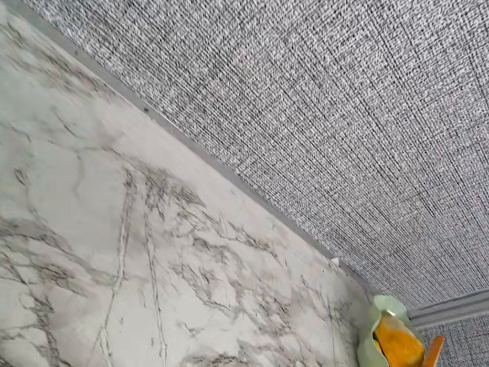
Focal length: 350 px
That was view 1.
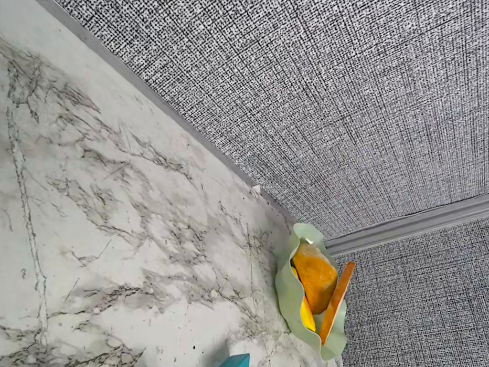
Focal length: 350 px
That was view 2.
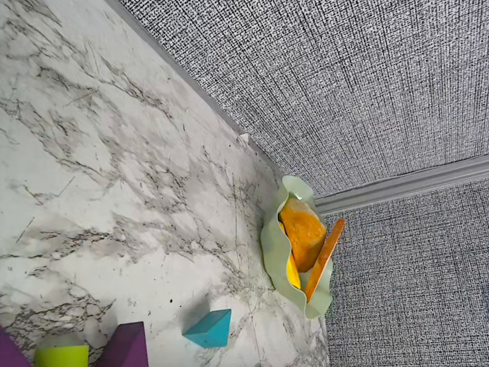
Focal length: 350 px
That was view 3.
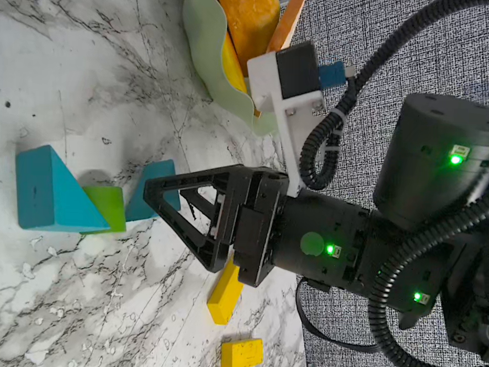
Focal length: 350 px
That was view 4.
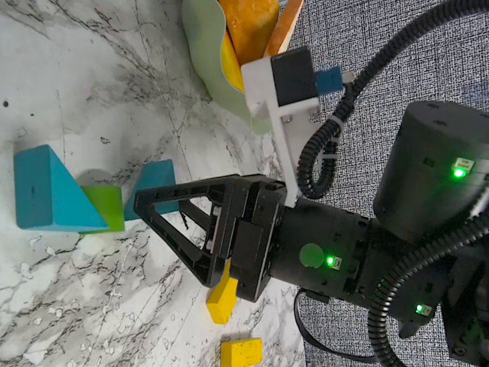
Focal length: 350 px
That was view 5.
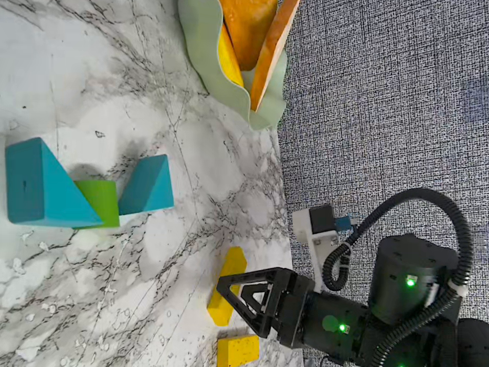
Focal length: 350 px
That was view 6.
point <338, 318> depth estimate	30.4 cm.
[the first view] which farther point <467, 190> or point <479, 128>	Point <467, 190>.
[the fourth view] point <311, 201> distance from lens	21.3 cm.
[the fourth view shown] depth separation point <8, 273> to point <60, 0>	6.0 cm.
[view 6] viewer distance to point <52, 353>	19.7 cm.
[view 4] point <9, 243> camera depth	18.5 cm.
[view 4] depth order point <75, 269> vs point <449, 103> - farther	Point <75, 269>.
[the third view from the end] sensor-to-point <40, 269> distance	19.8 cm.
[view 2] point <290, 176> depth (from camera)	66.6 cm.
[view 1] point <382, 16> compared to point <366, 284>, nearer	Point <382, 16>.
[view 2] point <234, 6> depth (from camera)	41.0 cm.
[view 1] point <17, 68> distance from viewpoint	31.3 cm.
